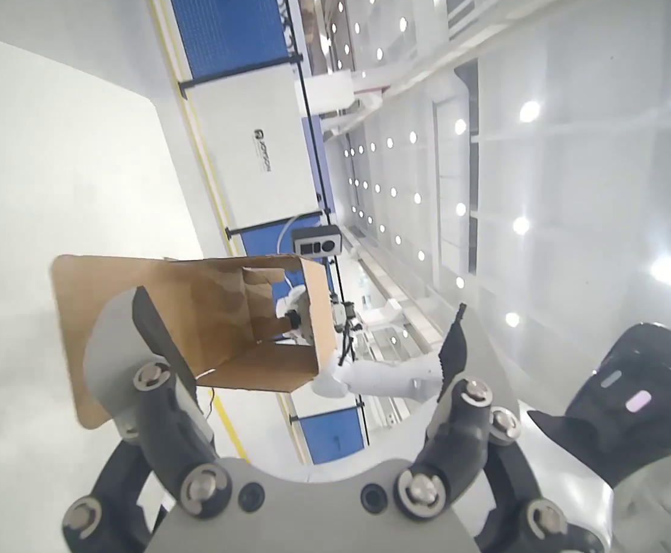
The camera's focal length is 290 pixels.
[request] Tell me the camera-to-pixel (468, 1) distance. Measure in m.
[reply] roughly 3.96m
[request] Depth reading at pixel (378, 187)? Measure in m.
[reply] roughly 7.56m
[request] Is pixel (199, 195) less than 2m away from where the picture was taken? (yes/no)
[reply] no
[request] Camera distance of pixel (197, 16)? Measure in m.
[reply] roughly 2.48m
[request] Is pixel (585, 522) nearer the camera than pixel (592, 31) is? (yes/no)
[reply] yes
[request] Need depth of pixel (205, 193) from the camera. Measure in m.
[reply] roughly 2.79m
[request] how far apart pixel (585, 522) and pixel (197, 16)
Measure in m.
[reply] roughly 3.74m
